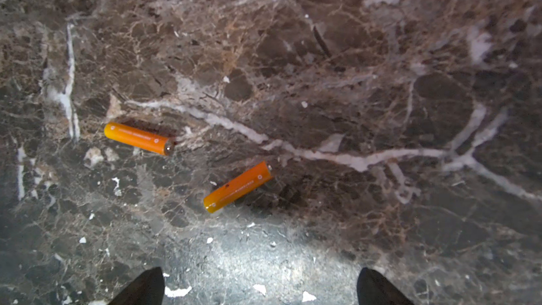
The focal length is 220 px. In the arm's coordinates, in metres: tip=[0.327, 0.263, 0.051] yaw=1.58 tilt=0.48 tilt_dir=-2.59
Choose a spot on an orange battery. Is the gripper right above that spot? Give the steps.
Orange battery: at (255, 177)
Going straight down, the gripper lands at: (272, 243)
Error right in the picture ≈ -0.007 m
Error up in the picture ≈ 0.039 m
Picture right, in the arm's axes = (cos(yaw), sin(yaw)) = (cos(1.58), sin(1.58)) = (-0.009, 1.000)
Picture up, in the arm's axes = (-sin(yaw), cos(yaw)) = (-1.000, -0.009)
Move = error right × picture right + error up × picture up = -0.007 × (-0.009, 1.000) + 0.039 × (-1.000, -0.009) = (-0.039, -0.007) m
New position = tip + move = (0.327, 0.263) + (-0.039, -0.007) = (0.288, 0.256) m
Distance to move = √((-0.039)² + (-0.007)²) = 0.040 m
Lined up (within 0.02 m)? 0.040 ≥ 0.02, so no
